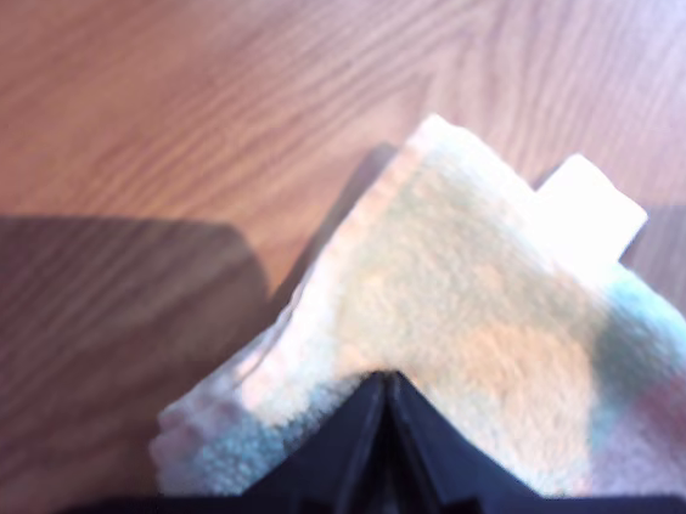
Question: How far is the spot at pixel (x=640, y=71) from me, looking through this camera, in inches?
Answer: 7.7 inches

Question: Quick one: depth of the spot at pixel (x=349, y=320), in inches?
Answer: 5.3 inches

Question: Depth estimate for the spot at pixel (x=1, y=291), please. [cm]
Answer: 13.0 centimetres

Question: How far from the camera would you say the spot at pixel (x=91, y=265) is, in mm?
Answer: 136 millimetres

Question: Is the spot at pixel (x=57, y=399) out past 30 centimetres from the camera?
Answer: no

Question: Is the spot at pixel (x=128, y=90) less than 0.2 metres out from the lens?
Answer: yes

